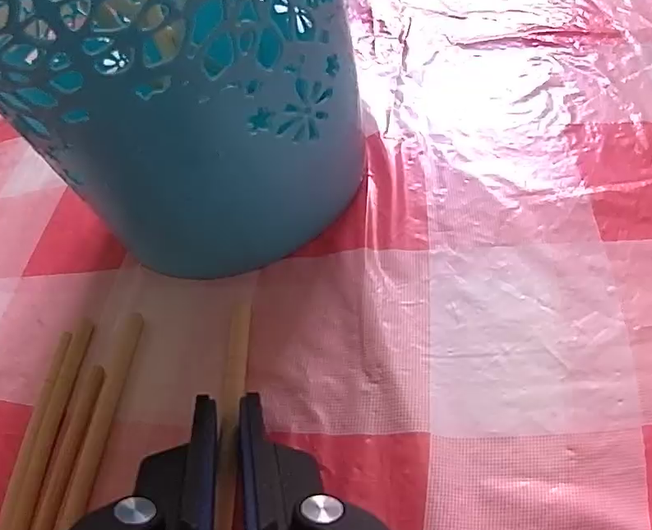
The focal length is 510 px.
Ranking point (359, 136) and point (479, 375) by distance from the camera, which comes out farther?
point (359, 136)
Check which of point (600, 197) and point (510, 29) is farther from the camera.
point (510, 29)
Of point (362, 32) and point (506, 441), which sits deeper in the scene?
point (362, 32)
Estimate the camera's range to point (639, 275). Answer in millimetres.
126
